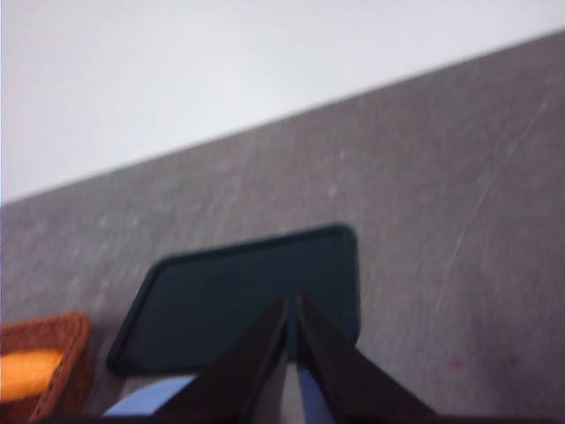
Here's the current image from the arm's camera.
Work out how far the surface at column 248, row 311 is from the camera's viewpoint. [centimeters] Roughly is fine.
Approximately 40 cm.
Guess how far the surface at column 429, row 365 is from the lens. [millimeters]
Approximately 305 mm.
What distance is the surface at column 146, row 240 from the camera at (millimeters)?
Approximately 581 mm.
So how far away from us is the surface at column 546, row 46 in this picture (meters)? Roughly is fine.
Approximately 0.60 m.
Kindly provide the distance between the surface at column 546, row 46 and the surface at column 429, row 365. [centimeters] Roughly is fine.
Approximately 55 cm.
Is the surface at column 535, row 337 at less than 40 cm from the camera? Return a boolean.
True
